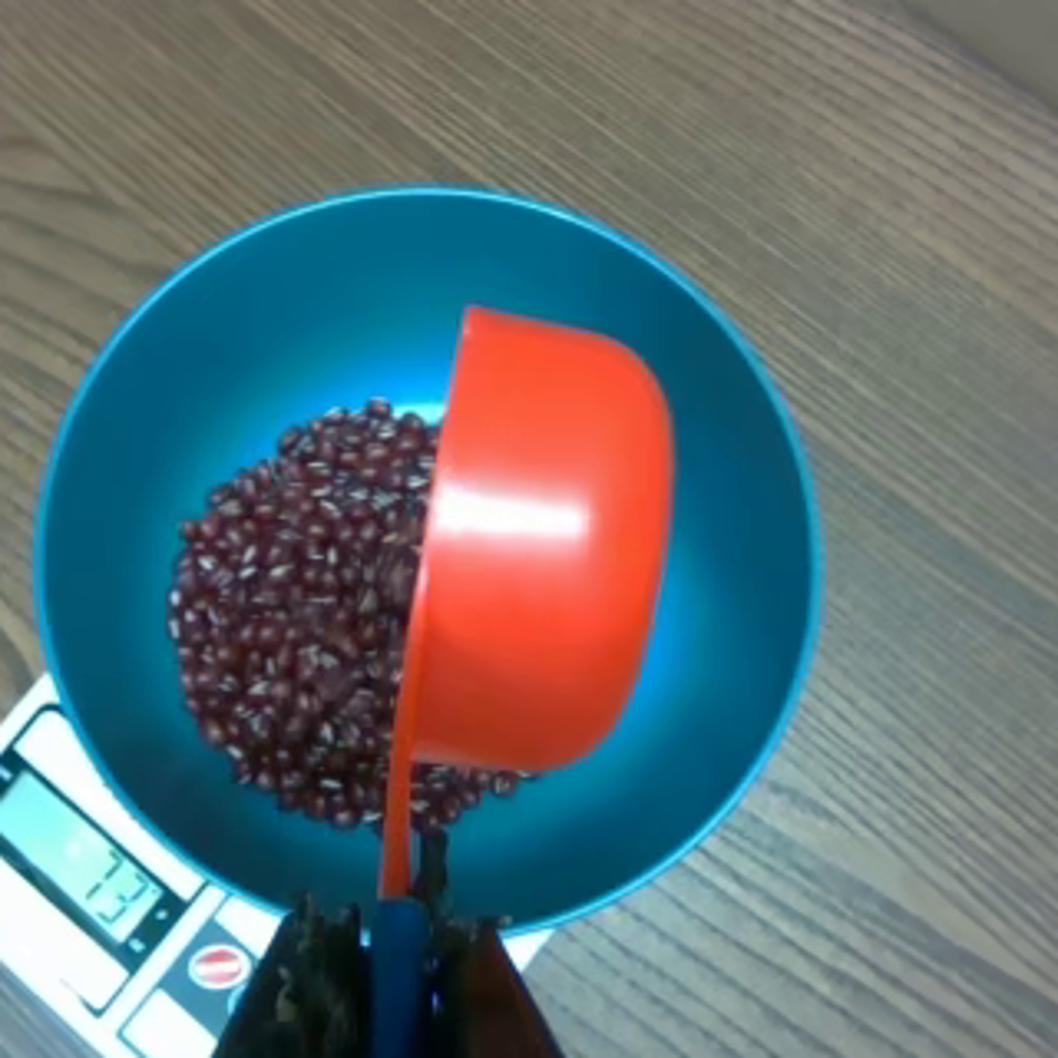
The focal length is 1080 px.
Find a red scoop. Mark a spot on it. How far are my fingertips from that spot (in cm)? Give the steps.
Where the fingertips would meet: pixel (419, 975), depth ≈ 9.5 cm
Red scoop: pixel (537, 533), depth ≈ 12.7 cm
Ahead = object depth − fingertip depth = 12.7 − 9.5 = 3.2 cm
Right of the fingertips ≈ 1.4 cm
Down from the fingertips ≈ -4.0 cm
Straight-line distance = √(ahead² + right² + down²) = √(3.2² + 1.4² + (-4.0)²) = 5.3 cm
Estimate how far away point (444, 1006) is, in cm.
7.6
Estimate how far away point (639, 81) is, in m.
0.38
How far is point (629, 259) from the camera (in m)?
0.25
